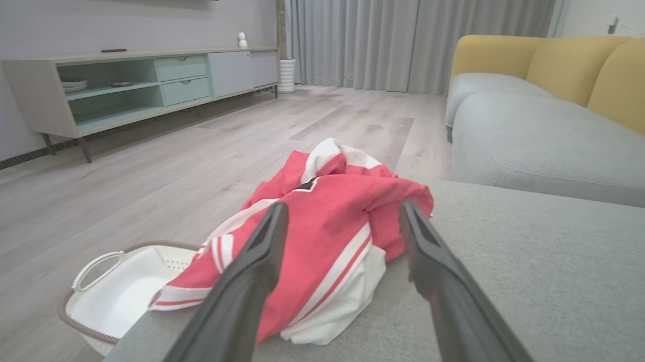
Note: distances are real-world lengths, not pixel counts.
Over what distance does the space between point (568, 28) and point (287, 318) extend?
3521 millimetres

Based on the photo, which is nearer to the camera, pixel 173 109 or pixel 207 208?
pixel 207 208

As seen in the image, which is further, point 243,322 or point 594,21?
point 594,21

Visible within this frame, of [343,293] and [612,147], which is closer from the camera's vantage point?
[343,293]

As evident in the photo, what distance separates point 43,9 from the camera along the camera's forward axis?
4.850 ft

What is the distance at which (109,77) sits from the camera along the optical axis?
1.716m

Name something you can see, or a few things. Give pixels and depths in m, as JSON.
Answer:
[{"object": "TV cabinet", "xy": [138, 86], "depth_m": 1.716}, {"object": "garment", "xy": [311, 242], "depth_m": 0.223}]

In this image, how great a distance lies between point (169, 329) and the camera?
25.1cm

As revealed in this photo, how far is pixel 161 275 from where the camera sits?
678 millimetres

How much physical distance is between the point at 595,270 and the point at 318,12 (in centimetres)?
414.1

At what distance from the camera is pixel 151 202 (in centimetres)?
116.5

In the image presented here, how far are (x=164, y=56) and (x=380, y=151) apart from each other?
57.44 inches

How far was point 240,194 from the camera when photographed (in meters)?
1.216

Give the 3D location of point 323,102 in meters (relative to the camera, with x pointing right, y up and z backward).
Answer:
(0.018, 0.827, -2.995)

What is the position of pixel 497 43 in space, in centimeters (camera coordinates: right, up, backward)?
(156.6, 123.9, -242.4)

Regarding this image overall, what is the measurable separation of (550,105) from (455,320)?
4.809 feet

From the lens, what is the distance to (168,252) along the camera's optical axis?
2.225 feet

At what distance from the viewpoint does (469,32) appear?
126.98 inches
